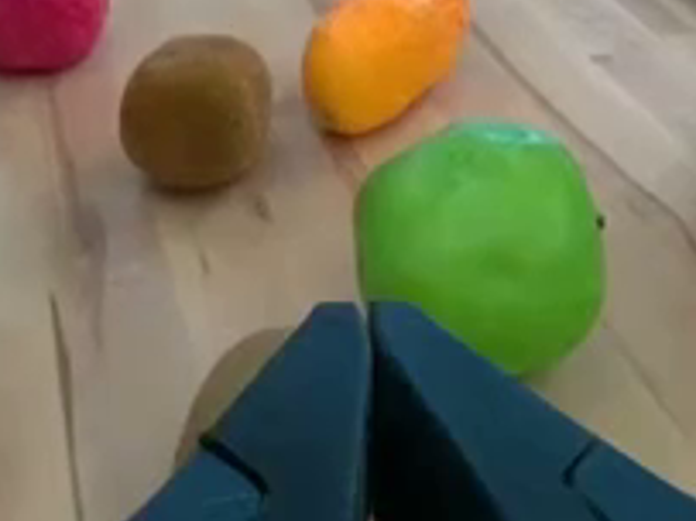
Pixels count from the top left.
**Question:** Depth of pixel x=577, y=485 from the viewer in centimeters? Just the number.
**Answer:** 7.2

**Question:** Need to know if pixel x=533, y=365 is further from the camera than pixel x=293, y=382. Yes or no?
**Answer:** Yes

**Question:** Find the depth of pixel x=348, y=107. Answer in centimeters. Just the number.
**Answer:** 45.8

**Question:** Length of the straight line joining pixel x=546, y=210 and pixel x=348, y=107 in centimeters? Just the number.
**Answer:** 15.9

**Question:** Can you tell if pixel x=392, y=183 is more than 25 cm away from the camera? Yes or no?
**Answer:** Yes

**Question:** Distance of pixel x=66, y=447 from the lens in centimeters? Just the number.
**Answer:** 33.3

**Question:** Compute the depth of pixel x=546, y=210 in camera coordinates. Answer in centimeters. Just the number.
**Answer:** 31.7

